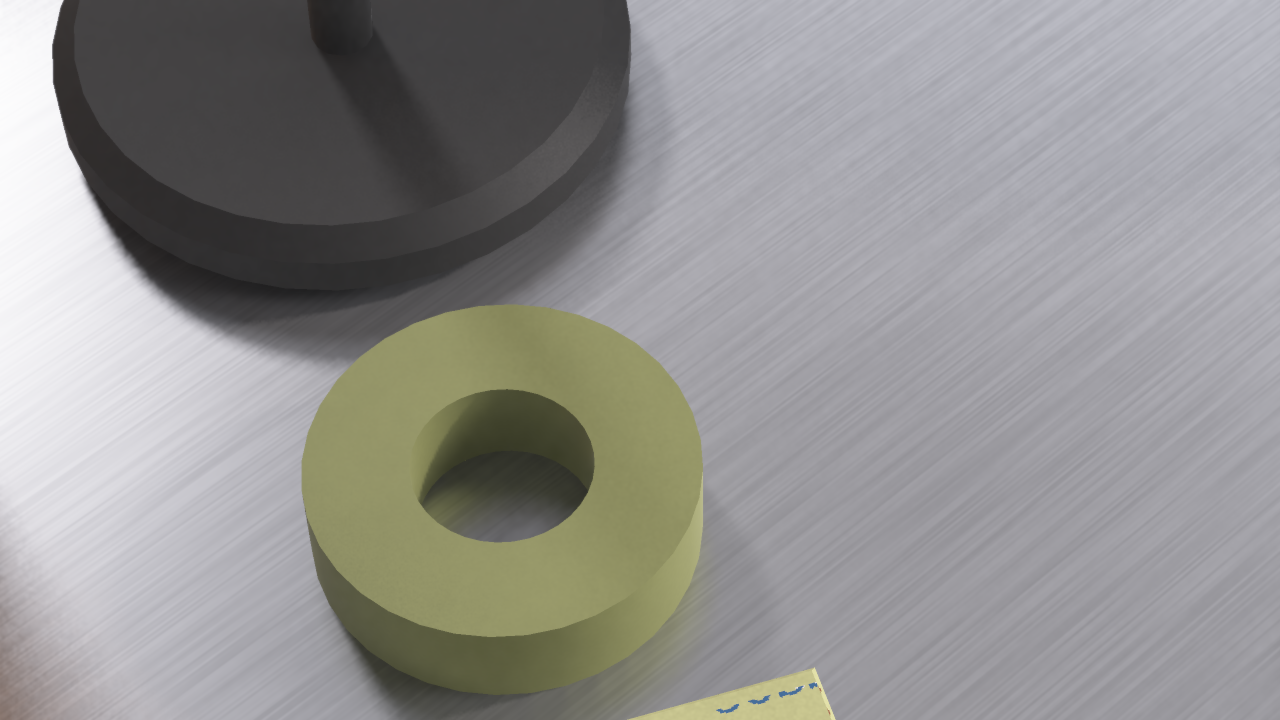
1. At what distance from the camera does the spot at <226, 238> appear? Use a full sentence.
The estimated depth of the spot at <226, 238> from the camera is 23.2 inches.
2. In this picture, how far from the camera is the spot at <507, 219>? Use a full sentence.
The spot at <507, 219> lies at roughly 23.5 inches from the camera.
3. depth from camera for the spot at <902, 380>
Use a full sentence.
In this image, the depth of the spot at <902, 380> is roughly 23.1 inches.
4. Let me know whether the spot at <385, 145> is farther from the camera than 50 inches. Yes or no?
No
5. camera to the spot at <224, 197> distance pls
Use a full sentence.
The camera sees the spot at <224, 197> at a depth of 23.3 inches.
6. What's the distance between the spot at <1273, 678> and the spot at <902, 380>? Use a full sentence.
The 3D distance between the spot at <1273, 678> and the spot at <902, 380> comes to 3.4 inches.
